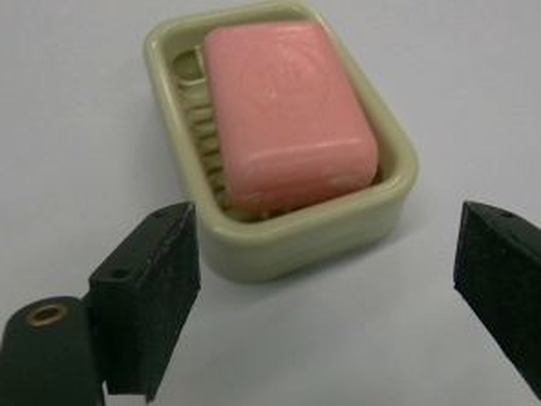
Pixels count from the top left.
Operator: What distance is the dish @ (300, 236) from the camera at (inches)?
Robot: It's 5.3 in away.
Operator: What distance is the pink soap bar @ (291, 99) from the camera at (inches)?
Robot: It's 5.5 in away.
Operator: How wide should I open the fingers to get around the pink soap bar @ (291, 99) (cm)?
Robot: Maybe 5.2 cm.
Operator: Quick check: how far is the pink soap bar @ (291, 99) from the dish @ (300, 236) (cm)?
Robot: The distance is about 4.8 cm.
